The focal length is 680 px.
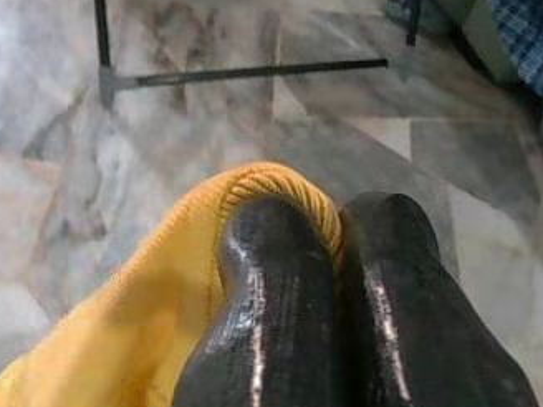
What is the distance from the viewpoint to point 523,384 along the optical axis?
65 millimetres

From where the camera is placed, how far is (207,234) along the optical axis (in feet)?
0.338

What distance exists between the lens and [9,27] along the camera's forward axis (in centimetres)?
111.7

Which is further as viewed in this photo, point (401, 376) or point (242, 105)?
point (242, 105)

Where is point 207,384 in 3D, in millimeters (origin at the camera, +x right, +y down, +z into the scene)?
(-6, 17, 63)

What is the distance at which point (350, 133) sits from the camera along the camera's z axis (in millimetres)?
1125

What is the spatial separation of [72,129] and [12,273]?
0.253 metres

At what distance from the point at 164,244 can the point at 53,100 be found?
0.997 m

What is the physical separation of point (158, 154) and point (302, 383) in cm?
97.3

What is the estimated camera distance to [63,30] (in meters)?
1.137

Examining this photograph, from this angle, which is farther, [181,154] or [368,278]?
[181,154]

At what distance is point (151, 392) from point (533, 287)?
3.229 feet

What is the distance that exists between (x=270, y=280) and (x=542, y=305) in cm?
101.0

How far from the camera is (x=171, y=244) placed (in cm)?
10.8

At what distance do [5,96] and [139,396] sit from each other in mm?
1001

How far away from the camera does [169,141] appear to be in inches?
40.71

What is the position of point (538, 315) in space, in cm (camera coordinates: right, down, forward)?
(39.3, 16.4, 97.6)

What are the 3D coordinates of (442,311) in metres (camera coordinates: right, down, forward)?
(0.017, 0.011, 0.068)

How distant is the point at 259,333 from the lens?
0.213 feet

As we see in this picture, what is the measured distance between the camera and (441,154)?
1137 mm
